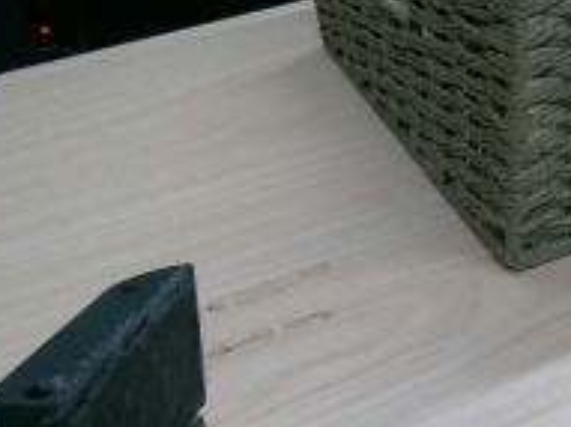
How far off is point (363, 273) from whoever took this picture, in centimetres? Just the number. 25.9
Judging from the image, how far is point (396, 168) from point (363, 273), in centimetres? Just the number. 7.6
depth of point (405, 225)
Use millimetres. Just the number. 278
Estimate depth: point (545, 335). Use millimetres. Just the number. 213
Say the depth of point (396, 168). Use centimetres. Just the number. 31.5
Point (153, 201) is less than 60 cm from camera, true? yes
